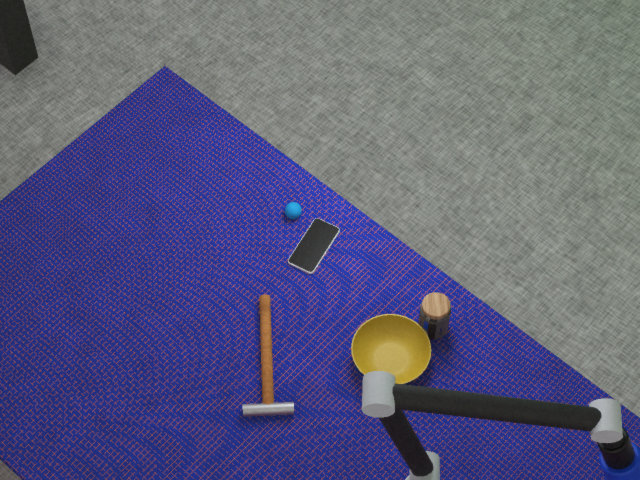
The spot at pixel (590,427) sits 2.59 m from the camera.
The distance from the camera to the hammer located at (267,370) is 3.05 m.
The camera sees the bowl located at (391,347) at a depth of 3.11 m.
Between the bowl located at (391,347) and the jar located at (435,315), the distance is 0.14 m.
